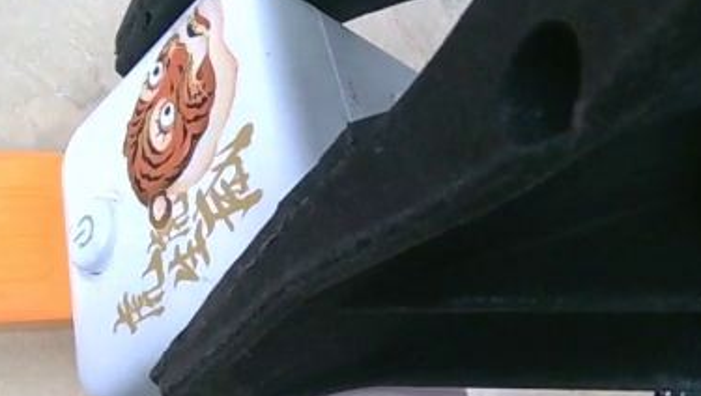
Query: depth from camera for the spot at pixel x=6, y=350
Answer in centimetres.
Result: I'd estimate 24.8cm.
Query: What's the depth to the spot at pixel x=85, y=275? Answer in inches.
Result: Close to 5.1in.
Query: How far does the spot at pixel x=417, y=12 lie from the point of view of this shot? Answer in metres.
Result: I'd say 0.342m.
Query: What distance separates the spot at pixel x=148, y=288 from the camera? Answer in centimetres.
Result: Roughly 11.7cm.
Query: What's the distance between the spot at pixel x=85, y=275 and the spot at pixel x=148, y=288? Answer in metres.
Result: Estimated: 0.019m.
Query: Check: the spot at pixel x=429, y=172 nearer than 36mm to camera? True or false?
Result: False.
